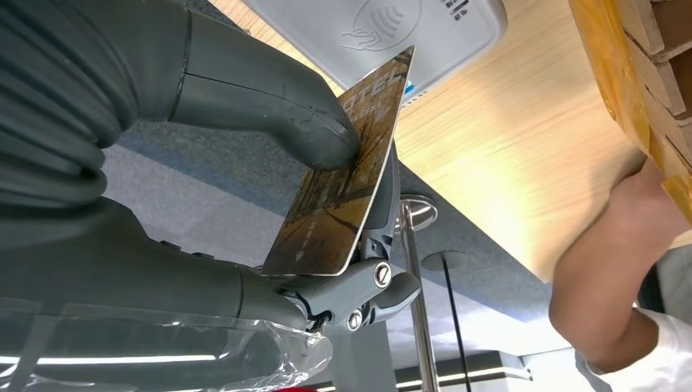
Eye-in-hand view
Checking: how far is the reader located at column 407, row 24 from my camera right now? Use a full sentence.
Answer: The range from the camera to the reader located at column 407, row 24 is 0.169 m.
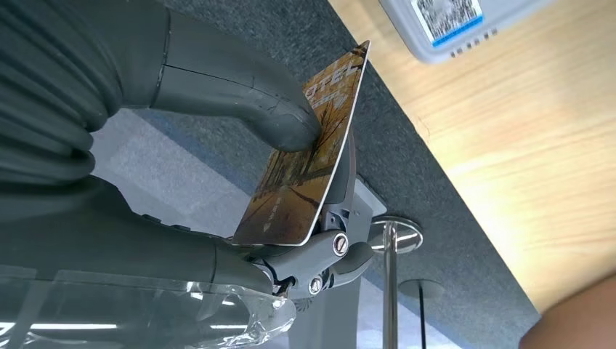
Checking: how far is the card reader located at column 450, row 22 from my camera right now? Use a full sentence.
Answer: The range from the camera to the card reader located at column 450, row 22 is 0.139 m.
